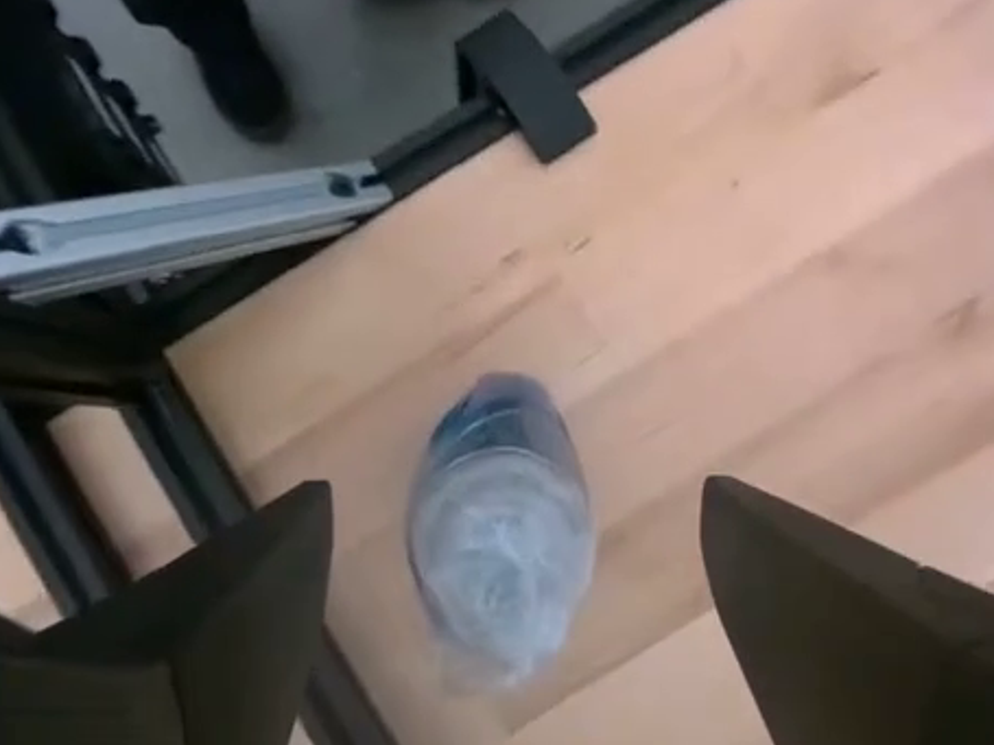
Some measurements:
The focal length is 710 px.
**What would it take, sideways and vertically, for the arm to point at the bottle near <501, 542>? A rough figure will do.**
4 millimetres to the left and 4 millimetres down in the end effector's frame.

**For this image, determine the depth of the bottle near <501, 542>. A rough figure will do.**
Looks like 107 millimetres.

